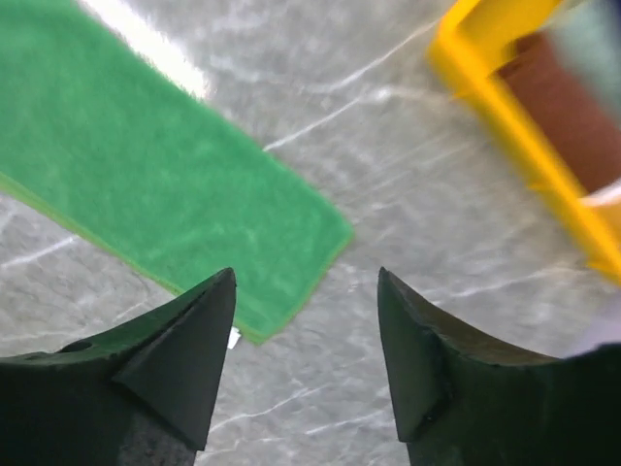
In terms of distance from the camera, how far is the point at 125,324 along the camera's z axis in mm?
92

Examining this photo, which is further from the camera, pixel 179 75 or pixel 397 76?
pixel 397 76

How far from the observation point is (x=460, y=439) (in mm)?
65

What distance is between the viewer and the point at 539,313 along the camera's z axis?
1.411ft

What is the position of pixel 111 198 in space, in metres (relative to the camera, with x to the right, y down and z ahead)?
(-0.171, -0.027, 0.312)

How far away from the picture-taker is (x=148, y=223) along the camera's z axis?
321mm

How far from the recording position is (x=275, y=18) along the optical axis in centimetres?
32.0

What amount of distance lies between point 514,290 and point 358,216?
7.99 inches

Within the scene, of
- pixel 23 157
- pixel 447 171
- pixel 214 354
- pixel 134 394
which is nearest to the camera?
pixel 134 394

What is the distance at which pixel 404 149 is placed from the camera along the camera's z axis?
14.30 inches

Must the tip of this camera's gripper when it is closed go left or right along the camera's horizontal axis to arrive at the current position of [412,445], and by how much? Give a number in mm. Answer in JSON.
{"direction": "right", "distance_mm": 28}

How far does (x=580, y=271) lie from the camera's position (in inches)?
17.12

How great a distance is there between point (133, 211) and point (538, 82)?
35.8 centimetres

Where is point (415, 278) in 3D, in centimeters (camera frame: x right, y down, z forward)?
(9.9, 4.8, 38.7)

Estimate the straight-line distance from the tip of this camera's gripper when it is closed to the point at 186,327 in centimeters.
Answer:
6.1

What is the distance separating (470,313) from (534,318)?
0.086 metres

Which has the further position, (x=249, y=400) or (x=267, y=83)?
(x=249, y=400)

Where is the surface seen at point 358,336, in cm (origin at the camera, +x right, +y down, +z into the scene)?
(4.0, 10.6, 38.2)

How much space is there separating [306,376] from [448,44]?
0.321 metres

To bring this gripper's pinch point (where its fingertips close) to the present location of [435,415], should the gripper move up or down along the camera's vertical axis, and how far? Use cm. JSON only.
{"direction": "down", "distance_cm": 1.7}

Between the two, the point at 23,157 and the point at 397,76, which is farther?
the point at 397,76

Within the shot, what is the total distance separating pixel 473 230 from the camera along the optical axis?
1.292ft

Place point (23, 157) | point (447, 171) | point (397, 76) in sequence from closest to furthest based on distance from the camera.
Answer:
point (23, 157), point (397, 76), point (447, 171)

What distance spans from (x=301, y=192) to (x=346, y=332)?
14.6cm

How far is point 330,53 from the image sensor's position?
33.4 cm

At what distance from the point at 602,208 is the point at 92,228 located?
46.6 cm

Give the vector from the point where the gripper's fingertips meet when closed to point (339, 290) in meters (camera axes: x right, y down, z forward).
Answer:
(0.026, 0.039, 0.221)
